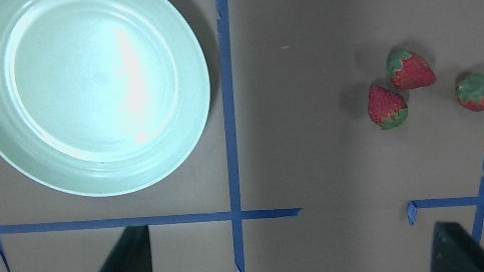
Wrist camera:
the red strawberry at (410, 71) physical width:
3.5 cm
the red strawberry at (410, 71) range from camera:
37.5 cm
